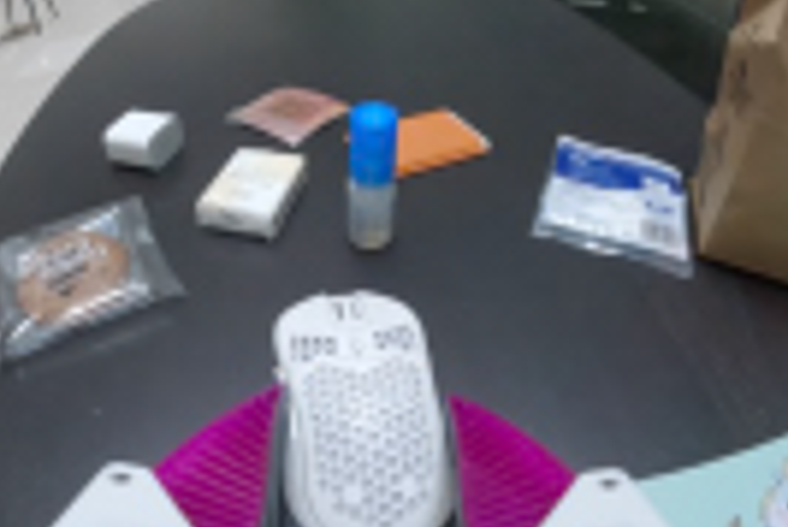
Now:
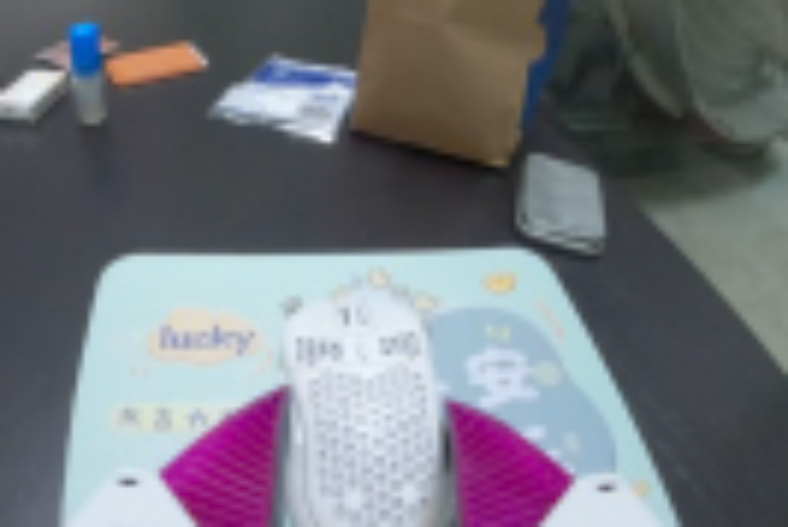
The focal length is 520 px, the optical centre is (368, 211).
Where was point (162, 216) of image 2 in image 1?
[558, 424]
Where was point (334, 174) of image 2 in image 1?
[714, 328]
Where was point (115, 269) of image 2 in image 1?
hidden
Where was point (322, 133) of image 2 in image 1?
[680, 264]
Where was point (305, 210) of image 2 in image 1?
[708, 390]
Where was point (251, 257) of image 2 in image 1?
[684, 475]
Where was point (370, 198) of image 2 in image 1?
[756, 360]
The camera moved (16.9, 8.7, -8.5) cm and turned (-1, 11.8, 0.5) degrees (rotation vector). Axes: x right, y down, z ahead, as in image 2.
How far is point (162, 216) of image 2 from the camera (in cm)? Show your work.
Same point in image 1: (558, 424)
Lens distortion: too large to triangulate
Estimated depth ~ 30.6 cm
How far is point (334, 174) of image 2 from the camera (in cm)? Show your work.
Same point in image 1: (714, 328)
Lens distortion: too large to triangulate
Estimated depth ~ 36.6 cm
